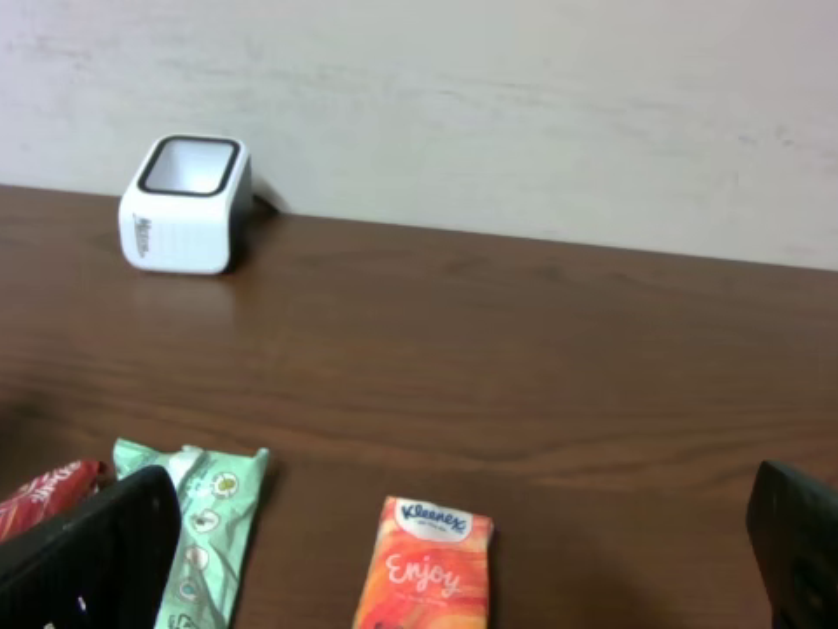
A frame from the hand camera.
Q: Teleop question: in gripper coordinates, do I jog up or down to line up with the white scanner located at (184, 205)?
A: Down
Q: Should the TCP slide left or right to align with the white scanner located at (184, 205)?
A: Left
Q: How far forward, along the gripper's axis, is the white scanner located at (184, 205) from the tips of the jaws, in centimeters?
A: About 37.0 cm
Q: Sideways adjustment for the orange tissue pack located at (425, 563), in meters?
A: 0.012 m left
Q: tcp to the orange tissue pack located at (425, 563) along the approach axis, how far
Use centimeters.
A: About 9.2 cm
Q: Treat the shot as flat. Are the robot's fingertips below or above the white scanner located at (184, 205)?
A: Below
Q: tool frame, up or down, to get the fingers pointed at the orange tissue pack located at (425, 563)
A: Down
